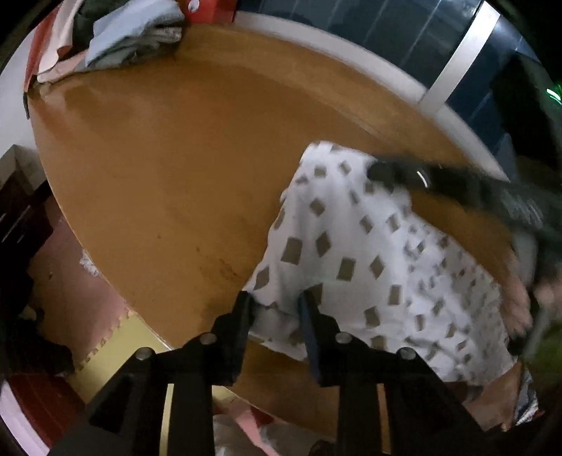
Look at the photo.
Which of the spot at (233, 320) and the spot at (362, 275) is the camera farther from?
spot at (362, 275)
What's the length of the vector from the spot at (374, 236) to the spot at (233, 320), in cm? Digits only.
12.7
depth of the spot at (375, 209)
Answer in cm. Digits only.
17.3
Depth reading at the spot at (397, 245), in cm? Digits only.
16.5
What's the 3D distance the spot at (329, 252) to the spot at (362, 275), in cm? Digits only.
3.1
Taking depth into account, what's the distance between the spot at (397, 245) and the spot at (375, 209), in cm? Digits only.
3.7
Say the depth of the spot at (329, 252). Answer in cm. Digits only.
15.7
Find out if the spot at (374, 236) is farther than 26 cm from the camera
no
